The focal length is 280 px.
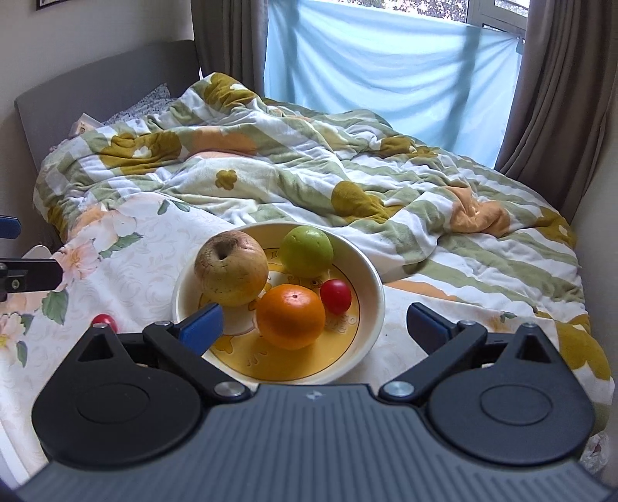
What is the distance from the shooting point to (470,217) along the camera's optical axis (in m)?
0.69

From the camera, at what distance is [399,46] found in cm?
108.3

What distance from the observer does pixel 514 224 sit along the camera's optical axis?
684 mm

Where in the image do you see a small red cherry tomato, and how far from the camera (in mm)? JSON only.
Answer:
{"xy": [335, 296], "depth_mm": 263}

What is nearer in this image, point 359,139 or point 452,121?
point 359,139

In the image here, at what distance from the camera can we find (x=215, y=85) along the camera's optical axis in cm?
100.4

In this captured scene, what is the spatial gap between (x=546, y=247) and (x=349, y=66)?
1.19 meters

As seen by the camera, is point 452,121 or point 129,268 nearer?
point 129,268

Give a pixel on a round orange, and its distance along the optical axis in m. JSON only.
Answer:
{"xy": [290, 316], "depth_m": 0.217}

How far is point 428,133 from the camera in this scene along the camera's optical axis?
1.26m

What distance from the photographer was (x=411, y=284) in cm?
51.0

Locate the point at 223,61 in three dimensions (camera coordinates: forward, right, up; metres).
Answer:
(1.282, -0.476, 0.942)

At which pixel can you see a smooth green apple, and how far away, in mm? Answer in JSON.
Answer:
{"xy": [306, 252], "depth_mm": 278}

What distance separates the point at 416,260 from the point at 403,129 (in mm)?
968

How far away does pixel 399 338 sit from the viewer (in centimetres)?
25.9

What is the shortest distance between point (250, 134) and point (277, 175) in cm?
22.8

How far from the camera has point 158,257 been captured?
0.32m

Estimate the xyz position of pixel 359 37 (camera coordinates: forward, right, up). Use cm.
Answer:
(113.3, 22.7, 96.6)

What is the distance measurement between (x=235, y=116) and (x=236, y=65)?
2.117 ft
